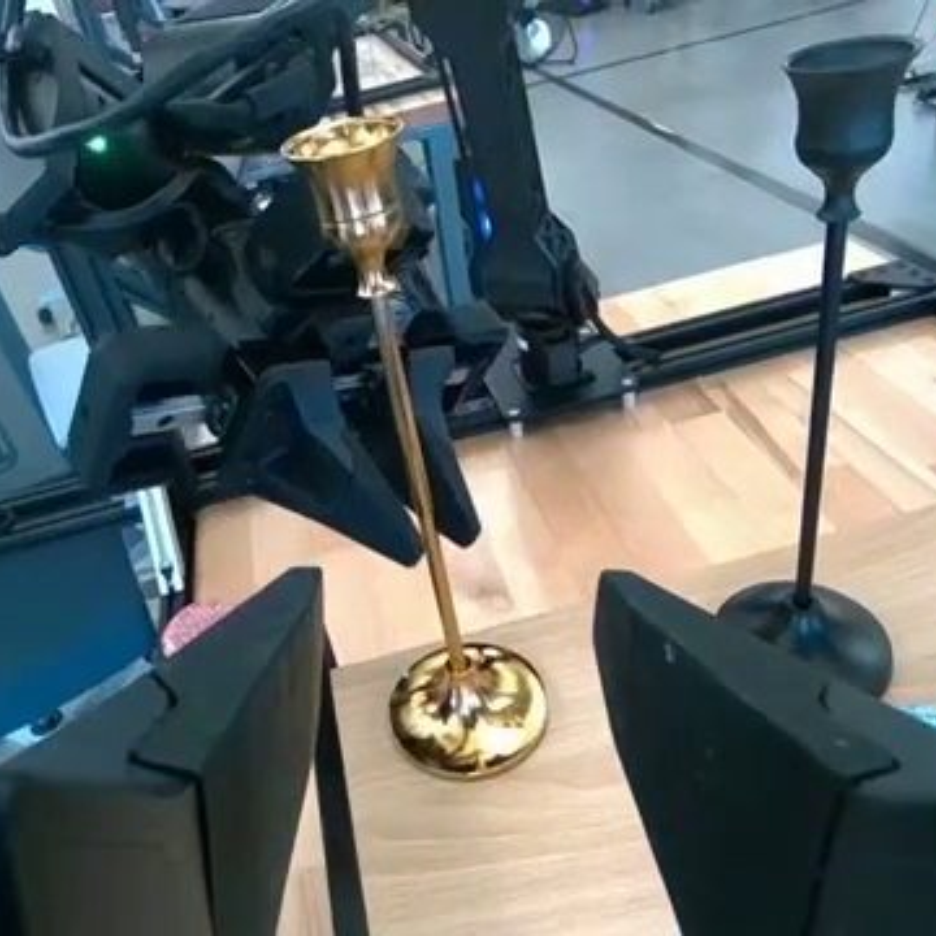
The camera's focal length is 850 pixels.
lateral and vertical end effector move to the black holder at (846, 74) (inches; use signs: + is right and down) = +4.2, -2.9
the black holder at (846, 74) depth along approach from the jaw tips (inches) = 5.5
